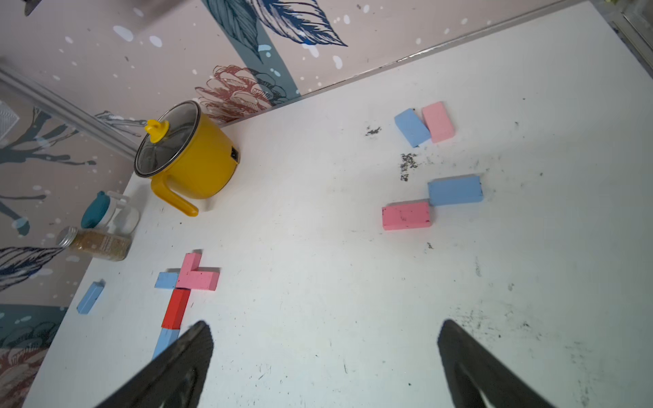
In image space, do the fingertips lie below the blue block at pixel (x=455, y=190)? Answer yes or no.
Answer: yes
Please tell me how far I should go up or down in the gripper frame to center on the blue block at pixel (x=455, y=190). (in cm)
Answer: down: 3.2 centimeters
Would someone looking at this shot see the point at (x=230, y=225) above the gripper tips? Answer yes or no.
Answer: yes
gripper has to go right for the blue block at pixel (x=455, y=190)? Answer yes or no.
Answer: yes
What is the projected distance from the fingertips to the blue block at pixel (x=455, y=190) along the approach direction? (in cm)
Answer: 20.9 centimeters
